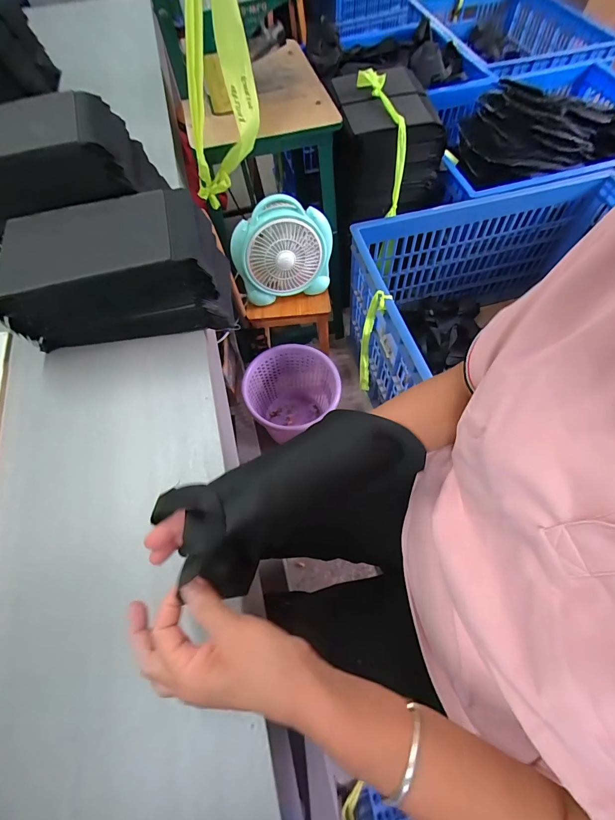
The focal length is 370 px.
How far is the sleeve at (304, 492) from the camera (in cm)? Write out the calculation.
Endpoints: (179, 572), (424, 456)
Physical size ≈ 26.1 cm
Apparent size = sqrt((424 - 179)^2 + (572 - 456)^2) = 271 px
Distance from the camera = focal length * physical size / apparent size = 370 * 26.1 / 271 = 35.6 cm
